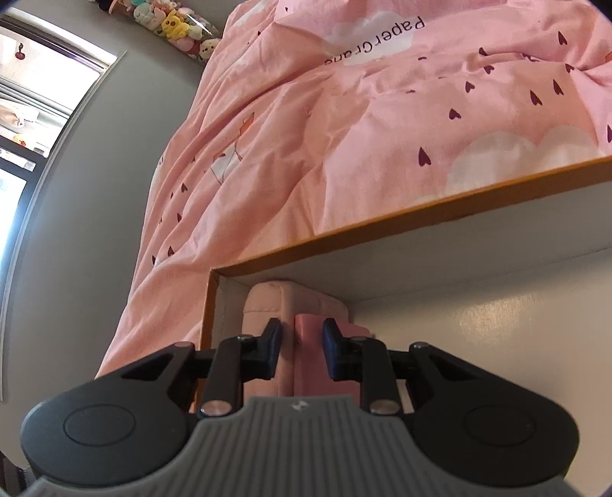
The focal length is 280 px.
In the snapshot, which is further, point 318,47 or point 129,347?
point 318,47

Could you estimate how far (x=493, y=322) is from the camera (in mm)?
164

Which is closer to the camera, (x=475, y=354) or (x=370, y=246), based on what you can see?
(x=370, y=246)

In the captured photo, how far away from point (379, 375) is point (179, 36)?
1.978 metres

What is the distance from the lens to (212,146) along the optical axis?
0.389m

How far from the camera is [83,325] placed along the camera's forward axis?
0.983m

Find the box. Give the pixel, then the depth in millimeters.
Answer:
(439, 229), 119 millimeters

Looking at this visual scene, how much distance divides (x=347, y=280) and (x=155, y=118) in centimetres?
161.1

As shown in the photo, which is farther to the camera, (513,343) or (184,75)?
(184,75)

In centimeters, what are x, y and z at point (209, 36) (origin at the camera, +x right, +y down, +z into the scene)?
(-57.5, -140.2, 133.9)

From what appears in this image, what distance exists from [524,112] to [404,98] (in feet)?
0.368

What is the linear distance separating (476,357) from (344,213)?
15.5 centimetres

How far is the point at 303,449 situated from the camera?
0.148ft

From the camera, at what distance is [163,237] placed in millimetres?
398

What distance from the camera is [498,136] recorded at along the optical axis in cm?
15.9

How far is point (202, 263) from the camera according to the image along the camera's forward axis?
0.957ft

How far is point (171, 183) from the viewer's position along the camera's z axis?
1.427 ft

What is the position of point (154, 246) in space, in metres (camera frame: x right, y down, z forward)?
(-0.228, -0.019, 0.406)
